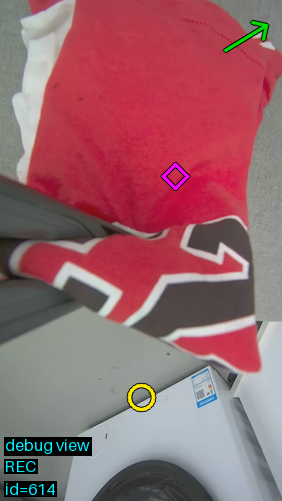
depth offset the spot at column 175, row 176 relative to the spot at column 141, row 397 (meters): -0.805
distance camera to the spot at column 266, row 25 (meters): 0.153
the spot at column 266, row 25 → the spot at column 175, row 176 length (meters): 0.139
